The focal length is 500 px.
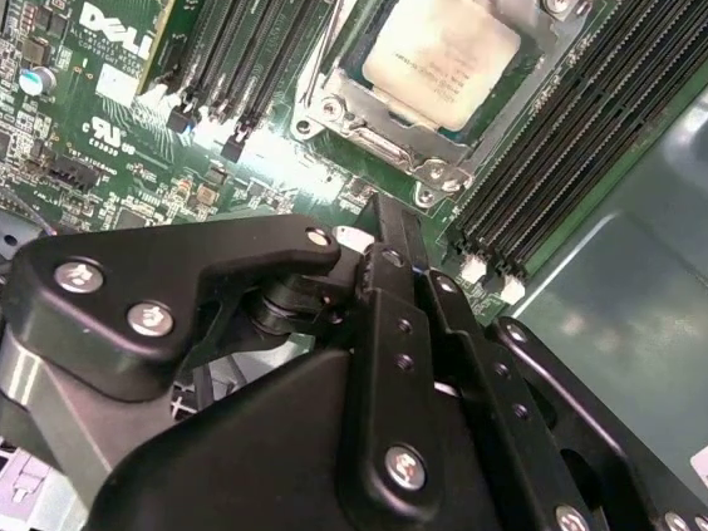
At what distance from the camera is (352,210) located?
20.6 cm

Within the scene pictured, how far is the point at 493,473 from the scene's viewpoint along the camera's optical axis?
7.9cm

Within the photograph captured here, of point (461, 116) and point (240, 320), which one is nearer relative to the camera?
point (240, 320)

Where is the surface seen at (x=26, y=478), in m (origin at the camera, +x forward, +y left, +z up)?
(0.195, 0.128, -0.084)

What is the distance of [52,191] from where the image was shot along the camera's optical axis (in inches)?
7.96

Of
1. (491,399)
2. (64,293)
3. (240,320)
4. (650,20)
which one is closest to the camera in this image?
(64,293)

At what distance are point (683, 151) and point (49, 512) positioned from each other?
0.869ft

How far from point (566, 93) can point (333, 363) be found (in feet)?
0.481

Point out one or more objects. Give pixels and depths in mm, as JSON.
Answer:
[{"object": "cpu", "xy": [442, 45], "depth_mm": 165}]

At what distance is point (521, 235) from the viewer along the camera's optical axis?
0.685 feet

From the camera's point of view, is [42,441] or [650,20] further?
[650,20]

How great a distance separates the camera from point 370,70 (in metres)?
0.169

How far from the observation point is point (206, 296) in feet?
0.293

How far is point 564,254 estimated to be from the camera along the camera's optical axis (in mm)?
211

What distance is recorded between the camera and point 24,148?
0.192 metres

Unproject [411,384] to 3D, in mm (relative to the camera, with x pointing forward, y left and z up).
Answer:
(82, -9, -19)

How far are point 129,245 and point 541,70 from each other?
0.155 m
